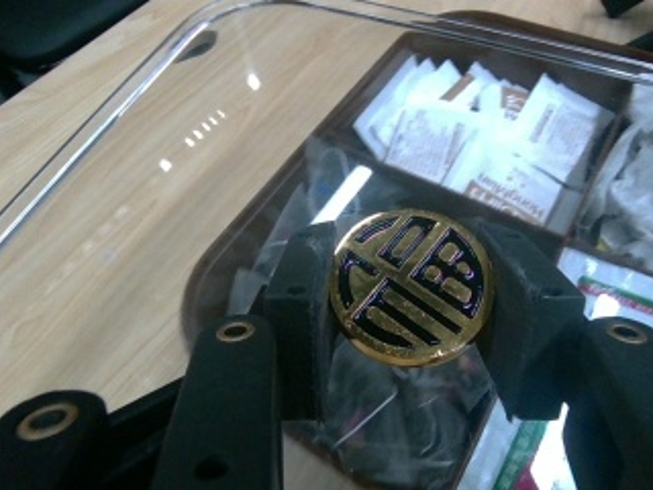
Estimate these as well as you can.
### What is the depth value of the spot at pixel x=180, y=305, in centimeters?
Somewhere near 25.4 centimeters.

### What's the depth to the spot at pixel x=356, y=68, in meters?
0.342 meters from the camera.

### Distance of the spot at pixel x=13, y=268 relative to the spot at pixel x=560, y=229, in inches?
Roughly 12.5 inches.

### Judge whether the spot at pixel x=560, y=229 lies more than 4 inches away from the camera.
Yes.

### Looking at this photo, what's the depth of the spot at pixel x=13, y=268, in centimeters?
The spot at pixel x=13, y=268 sits about 28.6 centimeters away.

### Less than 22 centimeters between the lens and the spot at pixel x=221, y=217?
No.

